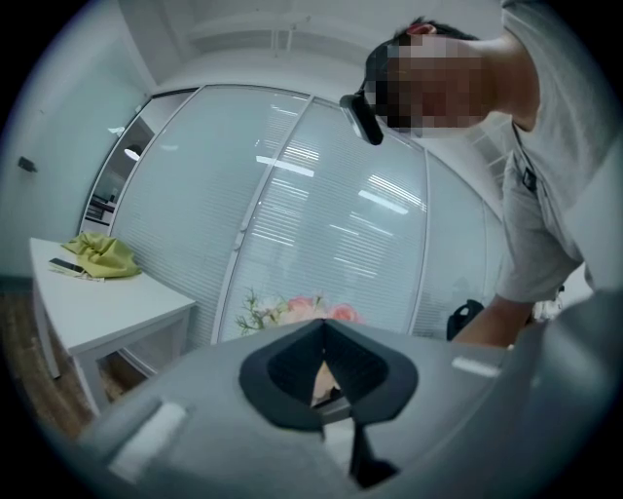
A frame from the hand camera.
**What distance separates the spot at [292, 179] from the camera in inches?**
30

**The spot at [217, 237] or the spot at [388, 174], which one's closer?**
spot at [217, 237]

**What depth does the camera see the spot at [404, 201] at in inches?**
35

